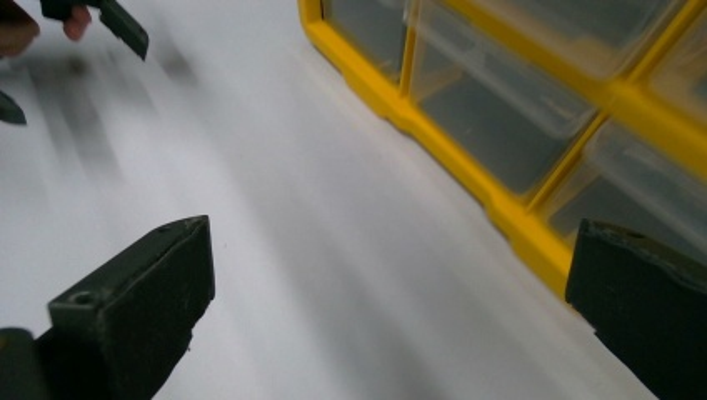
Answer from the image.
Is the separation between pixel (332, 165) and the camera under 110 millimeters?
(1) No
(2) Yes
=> 1
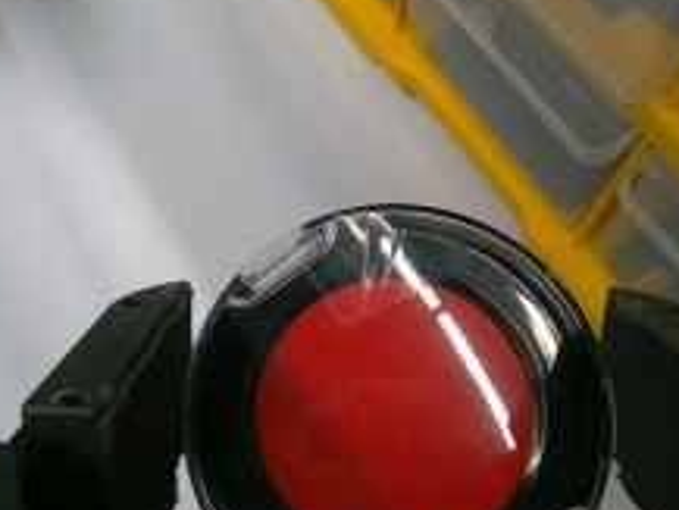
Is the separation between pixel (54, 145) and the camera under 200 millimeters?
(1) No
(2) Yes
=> 1
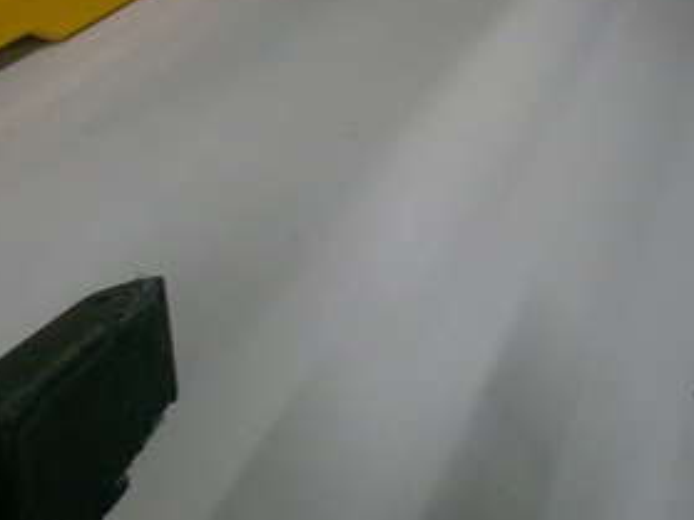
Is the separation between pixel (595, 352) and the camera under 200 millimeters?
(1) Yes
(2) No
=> 1
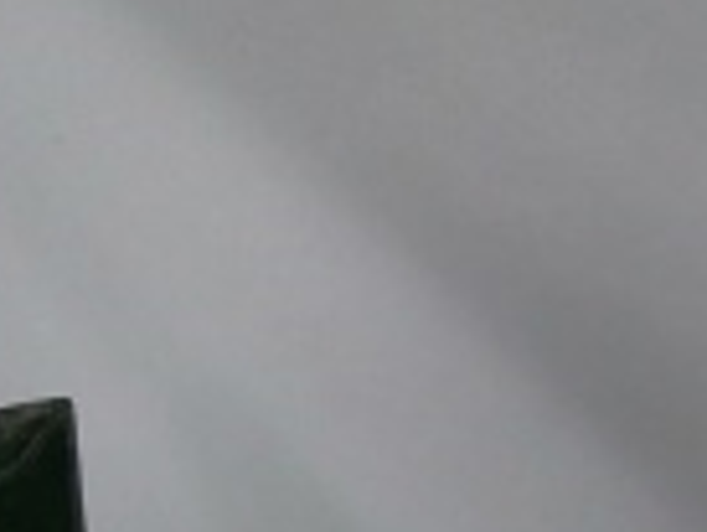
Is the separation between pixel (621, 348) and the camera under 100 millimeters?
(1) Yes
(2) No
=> 2
